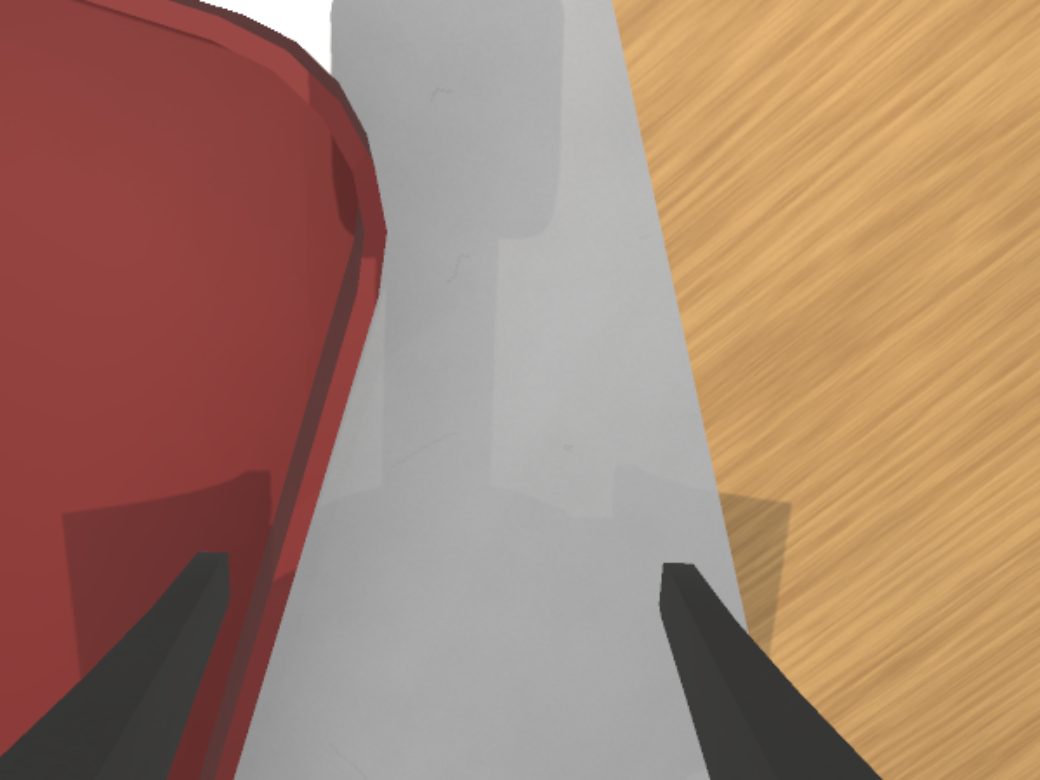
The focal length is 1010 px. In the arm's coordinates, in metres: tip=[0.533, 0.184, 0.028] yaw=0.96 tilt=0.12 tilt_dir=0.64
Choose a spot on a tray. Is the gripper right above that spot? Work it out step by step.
Tray: at (14, 343)
Going straight down, the gripper lands at: (417, 433)
Offset right in the picture ≈ -0.071 m
Offset up in the picture ≈ 0.020 m
Picture right, in the arm's axes = (cos(yaw), sin(yaw)) = (cos(0.96), sin(0.96)) = (0.574, 0.819)
Picture up, in the arm's axes = (-sin(yaw), cos(yaw)) = (-0.819, 0.574)
Move = offset right * picture right + offset up * picture up = -0.071 * (0.574, 0.819) + 0.020 * (-0.819, 0.574) = (-0.057, -0.047) m
Target = tip + move = (0.533, 0.184) + (-0.057, -0.047) = (0.476, 0.137) m
Distance to move = sqrt((-0.057)^2 + (-0.047)^2) = 0.074 m
Lined up (within 0.02 m)? 0.074 >= 0.02, so no
